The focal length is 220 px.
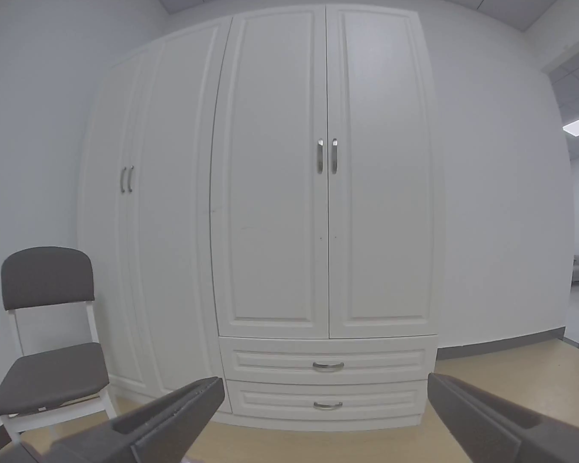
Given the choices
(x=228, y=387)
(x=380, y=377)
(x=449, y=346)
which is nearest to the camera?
(x=380, y=377)

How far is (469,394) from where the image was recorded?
49 millimetres

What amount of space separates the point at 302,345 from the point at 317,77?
0.933m

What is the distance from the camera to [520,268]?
1.009 metres

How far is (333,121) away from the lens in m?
0.701

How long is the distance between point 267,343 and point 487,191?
151.9 centimetres

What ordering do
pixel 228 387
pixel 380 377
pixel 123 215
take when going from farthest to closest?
pixel 123 215 > pixel 228 387 > pixel 380 377

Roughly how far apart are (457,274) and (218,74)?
1.587 m

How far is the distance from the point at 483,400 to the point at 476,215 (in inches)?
59.27

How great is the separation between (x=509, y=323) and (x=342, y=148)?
5.415 feet

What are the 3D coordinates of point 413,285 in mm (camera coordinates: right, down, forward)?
(406, 169, 636)

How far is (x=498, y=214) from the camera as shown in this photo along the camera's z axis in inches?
41.47

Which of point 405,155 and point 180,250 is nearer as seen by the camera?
point 405,155

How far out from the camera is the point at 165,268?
0.781 meters

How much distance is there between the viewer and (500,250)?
1.044 metres

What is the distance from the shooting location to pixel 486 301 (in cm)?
104.5

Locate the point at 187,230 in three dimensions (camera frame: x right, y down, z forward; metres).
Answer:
(-0.362, -0.013, 0.769)

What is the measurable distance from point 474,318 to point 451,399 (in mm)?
1580

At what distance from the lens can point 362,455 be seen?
1.680 ft

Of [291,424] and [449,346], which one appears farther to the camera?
[449,346]

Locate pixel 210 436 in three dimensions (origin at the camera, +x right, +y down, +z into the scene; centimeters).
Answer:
(-36.5, 81.6, 66.0)

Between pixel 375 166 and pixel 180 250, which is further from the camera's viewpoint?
pixel 180 250

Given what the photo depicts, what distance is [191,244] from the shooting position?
76.5cm
